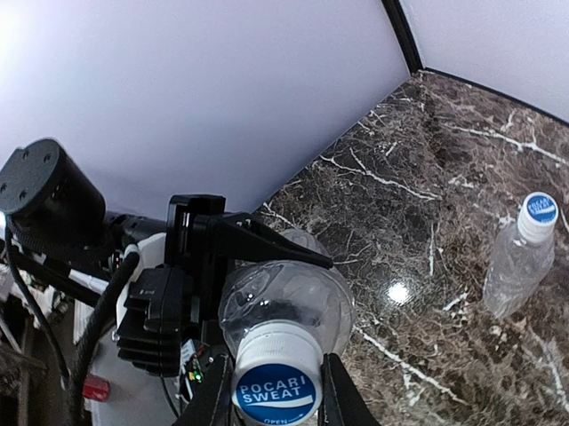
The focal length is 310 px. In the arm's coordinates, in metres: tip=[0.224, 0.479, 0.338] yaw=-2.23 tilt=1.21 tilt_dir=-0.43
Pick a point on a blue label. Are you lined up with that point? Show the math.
Blue label: at (276, 392)
Spot straight below the gripper: (277, 367)
Error right in the image ≈ 0.004 m
Error up in the image ≈ -0.010 m
Image right, in the arm's axes = (cos(yaw), sin(yaw)) = (cos(-2.23), sin(-2.23)) = (-0.612, -0.790)
Image up, in the arm's axes = (-sin(yaw), cos(yaw)) = (0.790, -0.612)
Move = error right * image right + error up * image up = 0.004 * (-0.612, -0.790) + (-0.010) * (0.790, -0.612) = (-0.010, 0.003) m
Target = tip + move = (0.224, 0.479) + (-0.010, 0.003) = (0.214, 0.482) m
Distance to move = sqrt((-0.010)^2 + 0.003^2) = 0.010 m
Lined up (within 0.02 m)? 0.010 < 0.02, so yes
